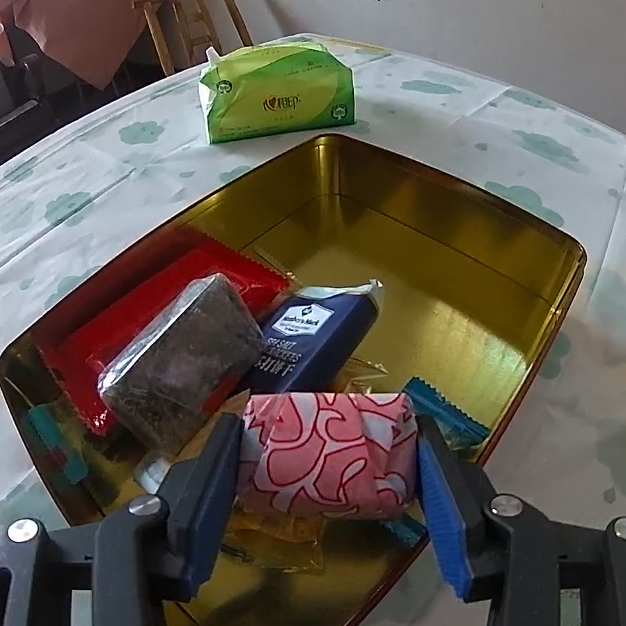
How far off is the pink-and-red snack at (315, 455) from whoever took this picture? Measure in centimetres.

The camera is 9.7 centimetres from the pink-and-red snack at (315, 455).

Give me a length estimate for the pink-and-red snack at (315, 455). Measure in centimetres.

It comes to about 4.4 centimetres.

